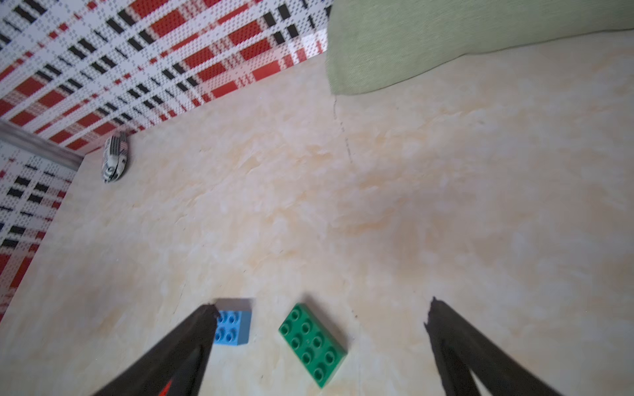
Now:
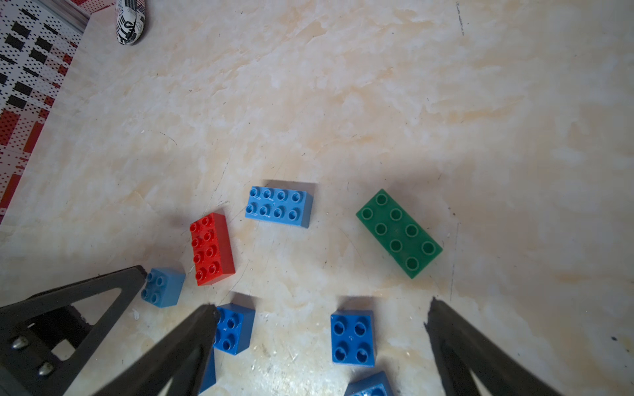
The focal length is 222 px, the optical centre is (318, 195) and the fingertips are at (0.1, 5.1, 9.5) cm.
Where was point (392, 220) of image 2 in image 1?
[303, 334]
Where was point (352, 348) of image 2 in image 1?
out of view
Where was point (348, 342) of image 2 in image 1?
out of view
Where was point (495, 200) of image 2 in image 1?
[384, 300]
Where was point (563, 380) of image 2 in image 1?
out of view
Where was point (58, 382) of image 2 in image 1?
out of view
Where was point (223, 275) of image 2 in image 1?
out of view
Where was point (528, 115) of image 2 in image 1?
[399, 224]
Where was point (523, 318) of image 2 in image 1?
out of view
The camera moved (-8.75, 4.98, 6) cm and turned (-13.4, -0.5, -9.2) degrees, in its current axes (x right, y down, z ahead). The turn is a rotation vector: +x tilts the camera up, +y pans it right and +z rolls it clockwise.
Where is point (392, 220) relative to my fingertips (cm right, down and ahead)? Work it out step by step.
Match in image 1: (303, 334)
Lens distortion: small
Without the rotation = (303, 334) rotated by (13.4, 0.5, 9.2) degrees = (291, 267)
Disparity in x = 291 - 392 = -101 px
Pixels from centre = 291 - 318 = -27 px
Depth = (focal length × move right - pixels from centre × move ahead) / disparity = (222 × (-8.75) - (-27) × 6) / (-101) = (-1942.5 - (-162)) / (-101) = -1780.5 / (-101) = 17.6 cm
Right of the camera = (x - centre x) × depth / focal length = (392 - 318) × 17.6 / 222 = 5.9 cm
Down from the camera = (y - centre y) × depth / focal length = (220 - 195) × 17.6 / 222 = 2.0 cm
From the fingertips = (right, down, depth) - fingertips = (5.9, 2.0, 17.6) - (0.1, 5.1, 9.5) = (5.8, -3.1, 8.1) cm
Is that point where the fingertips would close? no
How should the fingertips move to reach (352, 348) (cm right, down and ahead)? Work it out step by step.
Match in image 1: out of view, so can't triangulate
Depth by eye ≈ 16.5 cm
Right of the camera ≈ 2.5 cm
Down from the camera ≈ 10.6 cm
From the fingertips = (right, down, depth) - fingertips = (2.5, 10.6, 16.5) - (0.1, 5.1, 9.5) = (2.4, 5.5, 7.0) cm
Is that point where the fingertips would close? no
